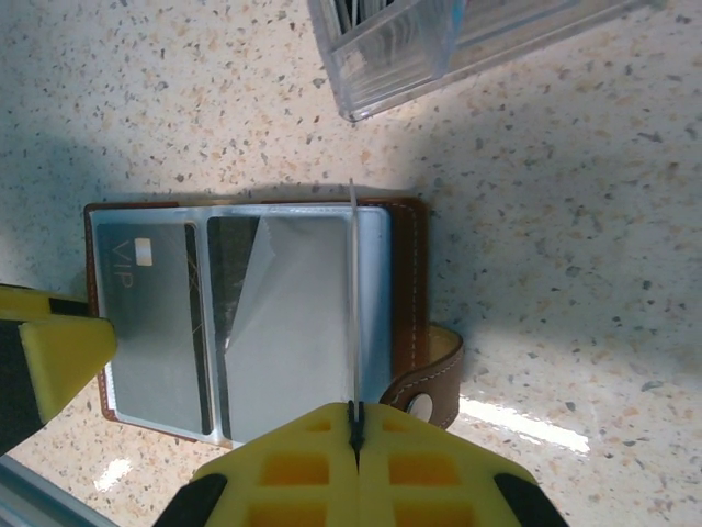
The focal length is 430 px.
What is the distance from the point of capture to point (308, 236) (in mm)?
140

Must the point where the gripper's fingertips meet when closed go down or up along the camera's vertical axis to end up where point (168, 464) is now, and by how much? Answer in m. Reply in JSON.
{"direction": "down", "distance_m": 0.060}

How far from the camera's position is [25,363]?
0.458 feet

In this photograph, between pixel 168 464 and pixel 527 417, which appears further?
pixel 168 464

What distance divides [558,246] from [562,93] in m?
0.041

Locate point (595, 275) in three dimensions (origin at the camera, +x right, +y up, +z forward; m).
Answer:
(0.066, -0.002, 0.117)

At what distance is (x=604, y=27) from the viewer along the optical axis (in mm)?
107

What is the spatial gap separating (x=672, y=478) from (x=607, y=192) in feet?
0.263

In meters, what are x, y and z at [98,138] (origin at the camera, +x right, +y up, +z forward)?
(-0.113, 0.057, 0.189)

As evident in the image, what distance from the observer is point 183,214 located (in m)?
0.163

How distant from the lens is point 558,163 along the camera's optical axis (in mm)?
116

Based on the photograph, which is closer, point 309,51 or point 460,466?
point 460,466

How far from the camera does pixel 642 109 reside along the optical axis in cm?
10.7

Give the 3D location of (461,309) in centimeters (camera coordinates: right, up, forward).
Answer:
(3.4, -1.3, 13.4)

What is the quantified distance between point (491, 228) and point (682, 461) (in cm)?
8.1

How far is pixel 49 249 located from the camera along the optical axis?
0.217m

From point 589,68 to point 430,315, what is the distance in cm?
8.1

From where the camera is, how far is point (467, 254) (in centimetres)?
13.0

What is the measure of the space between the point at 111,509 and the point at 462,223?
24.0 centimetres

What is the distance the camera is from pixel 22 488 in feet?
0.900

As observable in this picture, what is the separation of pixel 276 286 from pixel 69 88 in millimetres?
141

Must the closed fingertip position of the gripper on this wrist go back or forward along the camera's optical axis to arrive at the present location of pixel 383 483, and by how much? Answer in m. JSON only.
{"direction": "back", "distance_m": 0.033}

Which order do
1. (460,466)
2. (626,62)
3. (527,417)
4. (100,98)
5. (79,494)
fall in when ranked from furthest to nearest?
(79,494) → (100,98) → (527,417) → (626,62) → (460,466)

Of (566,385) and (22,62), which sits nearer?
(566,385)

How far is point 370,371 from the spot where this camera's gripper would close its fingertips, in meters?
0.040

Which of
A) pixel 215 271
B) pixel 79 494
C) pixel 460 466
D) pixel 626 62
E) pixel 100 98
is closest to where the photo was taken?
pixel 460 466

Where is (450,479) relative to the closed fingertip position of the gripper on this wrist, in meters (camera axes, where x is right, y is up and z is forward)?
(0.014, 0.001, -0.025)
